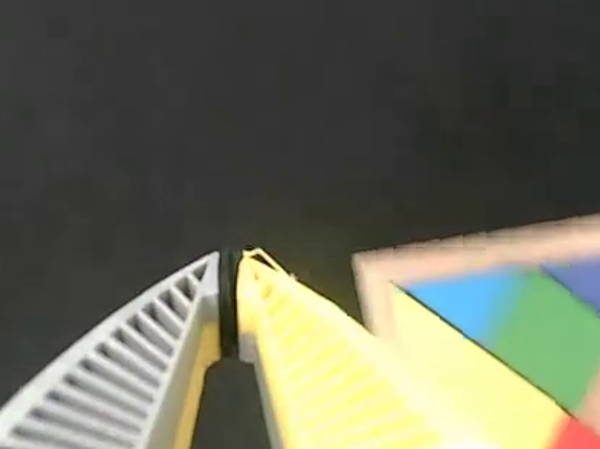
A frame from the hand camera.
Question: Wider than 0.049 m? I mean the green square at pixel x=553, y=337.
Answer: no

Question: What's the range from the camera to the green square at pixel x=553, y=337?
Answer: 23.6 cm

